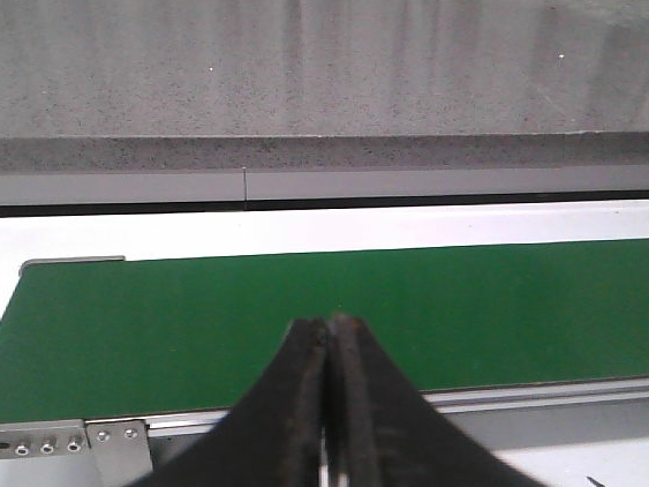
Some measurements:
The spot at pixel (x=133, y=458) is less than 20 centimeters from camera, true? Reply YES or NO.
NO
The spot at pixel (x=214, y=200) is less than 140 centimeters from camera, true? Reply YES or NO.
YES
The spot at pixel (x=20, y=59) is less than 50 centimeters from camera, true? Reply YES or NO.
NO
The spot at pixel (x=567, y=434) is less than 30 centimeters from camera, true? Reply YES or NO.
NO
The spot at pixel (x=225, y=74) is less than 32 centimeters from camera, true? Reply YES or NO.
NO
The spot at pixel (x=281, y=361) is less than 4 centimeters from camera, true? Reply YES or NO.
NO
